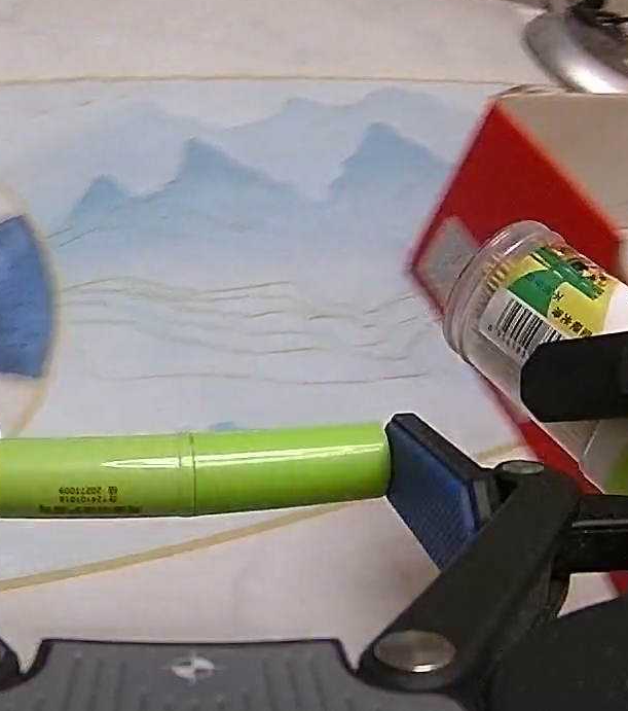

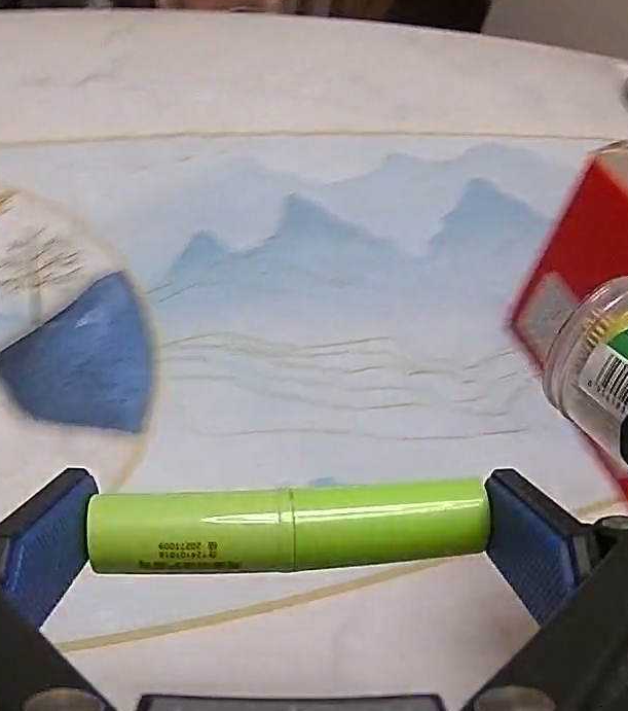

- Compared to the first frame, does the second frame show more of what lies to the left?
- Yes.
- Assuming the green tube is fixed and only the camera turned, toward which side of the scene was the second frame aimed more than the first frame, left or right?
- Left.
